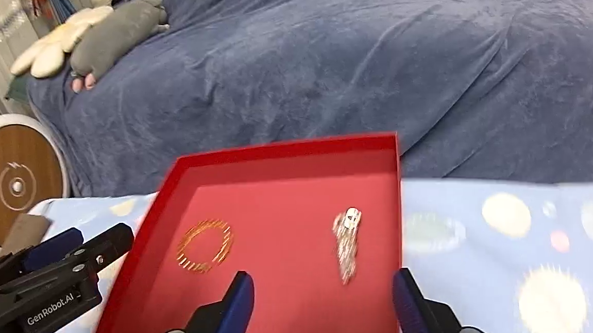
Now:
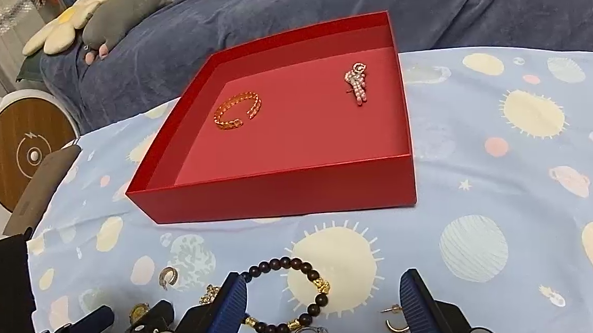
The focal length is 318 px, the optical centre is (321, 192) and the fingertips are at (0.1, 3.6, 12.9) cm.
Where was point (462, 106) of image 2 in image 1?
[471, 296]
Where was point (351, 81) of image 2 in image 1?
[340, 238]
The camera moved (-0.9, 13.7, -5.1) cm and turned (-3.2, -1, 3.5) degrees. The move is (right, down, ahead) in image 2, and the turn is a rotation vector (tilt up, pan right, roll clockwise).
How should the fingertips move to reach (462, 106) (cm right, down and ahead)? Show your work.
Match in image 1: (471, 296)
Lens distortion: too large to triangulate
Estimated depth ~ 26.3 cm
Right of the camera ~ 12.9 cm
Down from the camera ~ -7.9 cm
From the fingertips = (right, down, depth) - fingertips = (12.9, -7.9, 26.3) - (0.1, 3.6, 12.9) = (12.8, -11.5, 13.4) cm
Is that point where the fingertips would close? no
